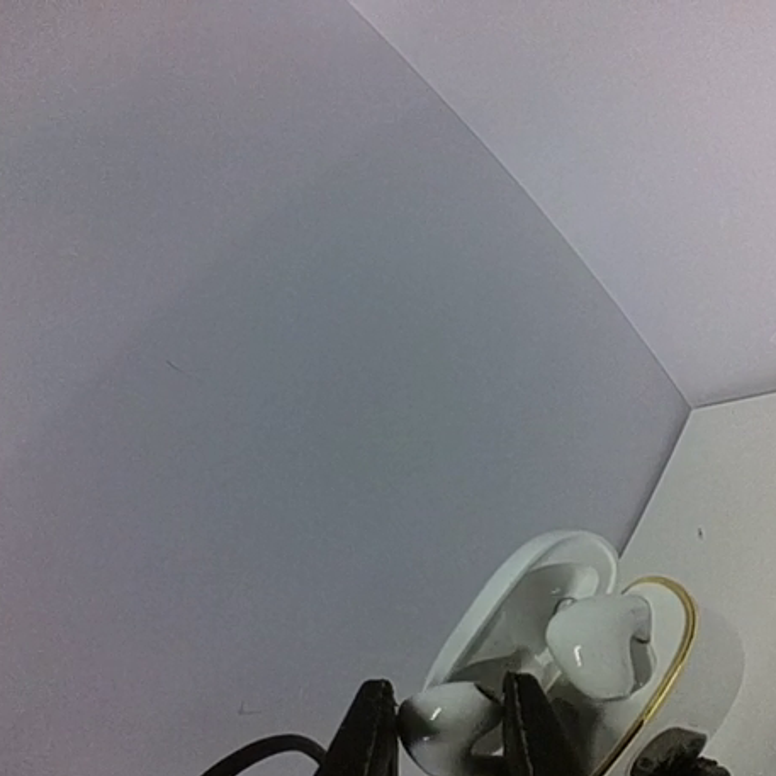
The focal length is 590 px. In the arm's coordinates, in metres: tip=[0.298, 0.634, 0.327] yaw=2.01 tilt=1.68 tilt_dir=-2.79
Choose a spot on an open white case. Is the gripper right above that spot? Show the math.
Open white case: at (510, 601)
Where the gripper would land: (451, 706)
Offset right in the picture ≈ 0.017 m
Offset up in the picture ≈ 0.014 m
Picture right, in the arm's axes = (cos(yaw), sin(yaw)) = (cos(2.01), sin(2.01)) = (-0.425, 0.905)
Picture up, in the arm's axes = (-sin(yaw), cos(yaw)) = (-0.905, -0.425)
Move = offset right × picture right + offset up × picture up = 0.017 × (-0.425, 0.905) + 0.014 × (-0.905, -0.425) = (-0.020, 0.009) m
New position = tip + move = (0.298, 0.634) + (-0.020, 0.009) = (0.278, 0.643) m
Length of the move = √((-0.020)² + 0.009²) = 0.022 m
Lined up (within 0.02 m)? 0.022 ≥ 0.02, so no
